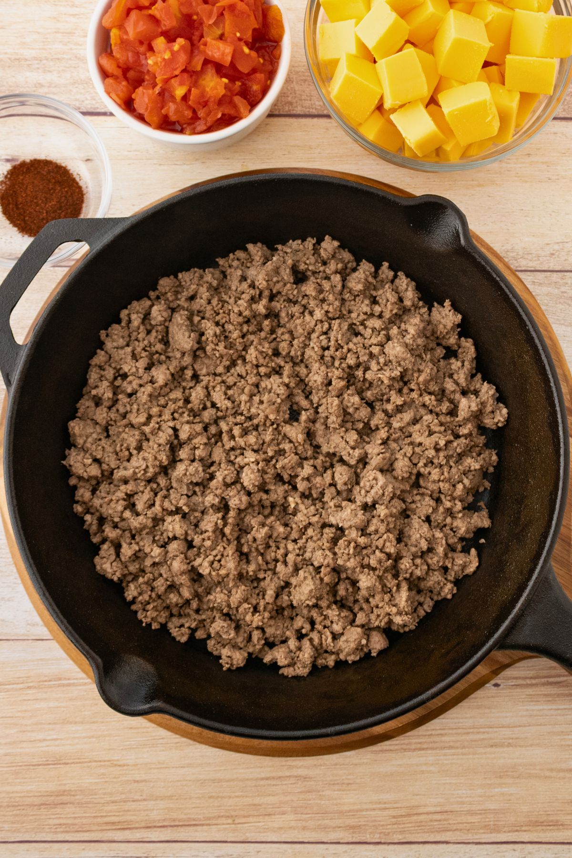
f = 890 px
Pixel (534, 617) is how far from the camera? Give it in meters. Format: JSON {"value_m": 0.405}
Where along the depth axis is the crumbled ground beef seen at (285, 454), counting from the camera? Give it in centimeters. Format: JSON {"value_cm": 45.1}
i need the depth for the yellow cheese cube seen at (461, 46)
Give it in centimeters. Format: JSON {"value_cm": 41.9}
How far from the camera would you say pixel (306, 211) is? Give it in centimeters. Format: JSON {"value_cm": 45.6}
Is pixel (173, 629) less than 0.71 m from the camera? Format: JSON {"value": true}
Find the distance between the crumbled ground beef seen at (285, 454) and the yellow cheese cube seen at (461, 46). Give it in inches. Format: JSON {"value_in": 8.4}
